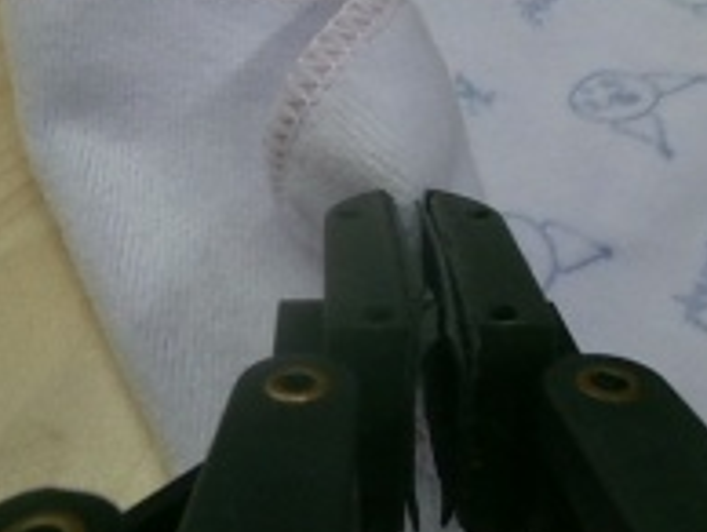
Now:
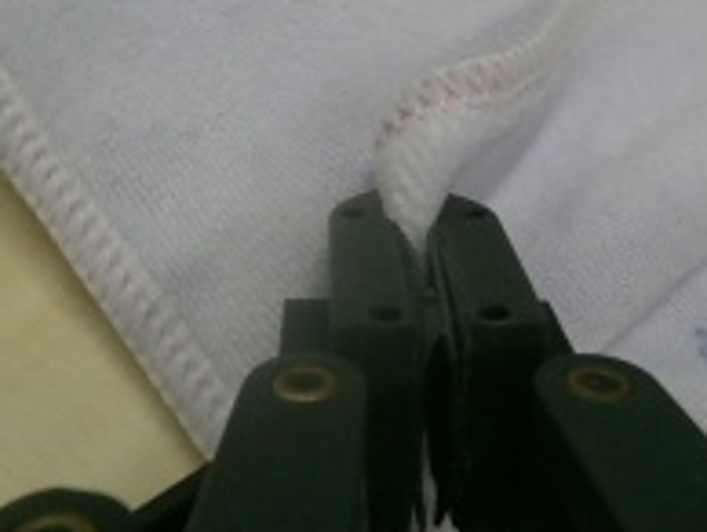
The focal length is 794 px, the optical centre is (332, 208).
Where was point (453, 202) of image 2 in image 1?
moved
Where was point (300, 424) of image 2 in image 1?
on the gripper
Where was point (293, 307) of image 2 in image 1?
on the gripper
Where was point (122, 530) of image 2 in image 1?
on the gripper
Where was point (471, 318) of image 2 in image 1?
on the gripper
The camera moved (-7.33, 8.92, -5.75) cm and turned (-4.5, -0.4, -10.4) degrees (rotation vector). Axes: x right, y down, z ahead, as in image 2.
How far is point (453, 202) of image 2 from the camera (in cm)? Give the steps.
In image 1: it moved, so can't triangulate
Depth ≈ 11.0 cm
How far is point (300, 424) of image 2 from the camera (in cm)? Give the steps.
In image 1: it moves with the camera, so can't triangulate
Depth ≈ 6.5 cm
